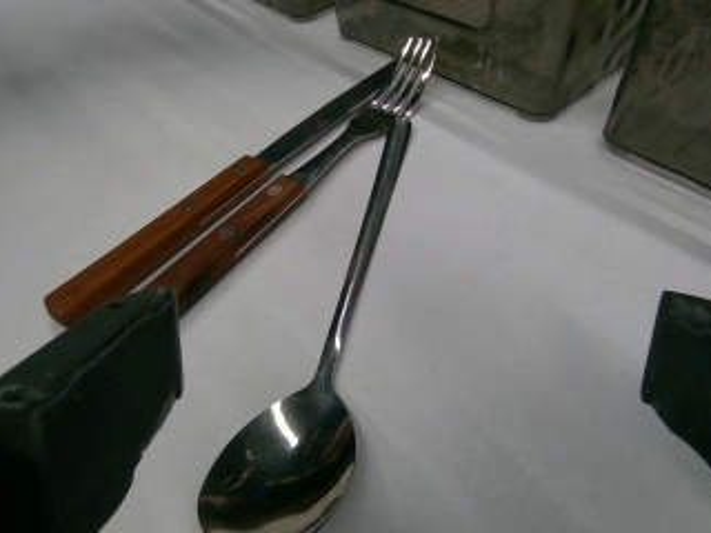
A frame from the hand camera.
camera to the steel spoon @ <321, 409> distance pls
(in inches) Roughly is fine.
5 in
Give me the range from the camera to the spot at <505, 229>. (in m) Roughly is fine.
0.18 m
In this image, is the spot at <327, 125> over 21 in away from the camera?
no
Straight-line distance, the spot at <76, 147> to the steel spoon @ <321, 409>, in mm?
201 mm
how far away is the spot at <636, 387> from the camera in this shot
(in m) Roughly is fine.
0.13 m
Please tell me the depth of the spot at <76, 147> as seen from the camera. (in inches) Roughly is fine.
10 in
